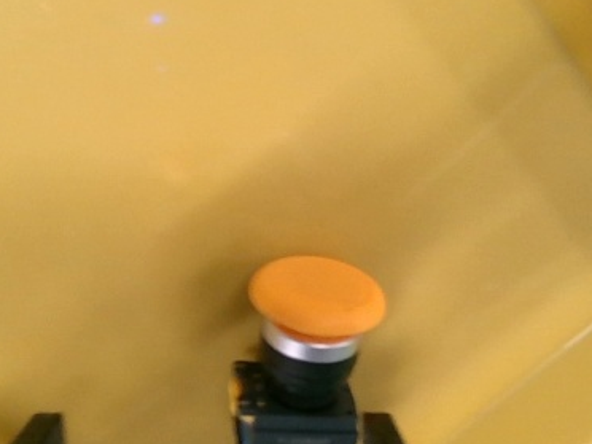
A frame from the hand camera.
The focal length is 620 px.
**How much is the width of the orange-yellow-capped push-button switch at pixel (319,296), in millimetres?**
38 millimetres

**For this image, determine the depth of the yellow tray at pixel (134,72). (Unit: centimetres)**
17.1 centimetres

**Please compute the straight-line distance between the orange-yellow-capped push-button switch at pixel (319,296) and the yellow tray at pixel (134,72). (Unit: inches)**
3.2 inches

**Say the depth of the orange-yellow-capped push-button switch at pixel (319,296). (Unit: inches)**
6.8 inches

